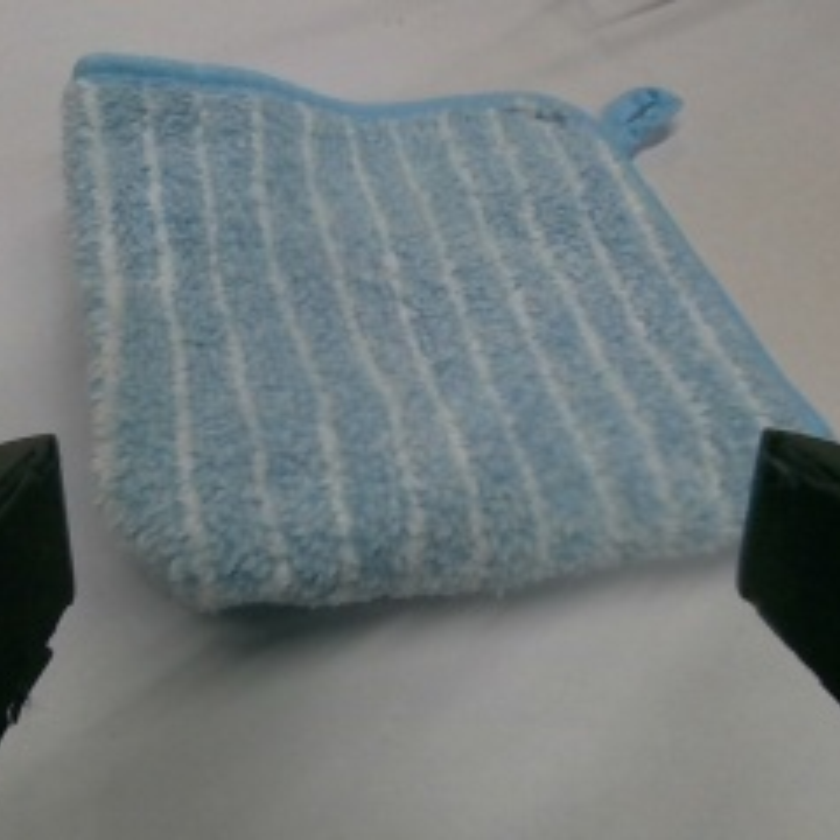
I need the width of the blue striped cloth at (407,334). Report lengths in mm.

roughly 145 mm

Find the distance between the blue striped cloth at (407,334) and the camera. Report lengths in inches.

roughly 6.5 in

